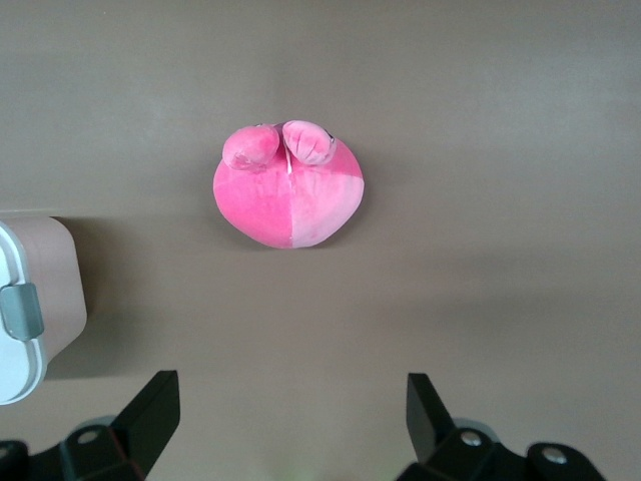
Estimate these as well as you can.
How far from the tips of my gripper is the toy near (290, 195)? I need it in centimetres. Approximately 28.0 cm.
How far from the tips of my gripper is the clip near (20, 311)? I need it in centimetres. Approximately 42.1 cm.
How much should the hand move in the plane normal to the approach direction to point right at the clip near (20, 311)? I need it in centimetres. Left: 32.4 cm, down: 4.8 cm.
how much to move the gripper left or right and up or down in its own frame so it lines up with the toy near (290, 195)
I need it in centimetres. Left: 2.1 cm, up: 7.9 cm.
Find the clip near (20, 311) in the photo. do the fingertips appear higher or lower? Lower.
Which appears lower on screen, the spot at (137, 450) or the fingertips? The spot at (137, 450).
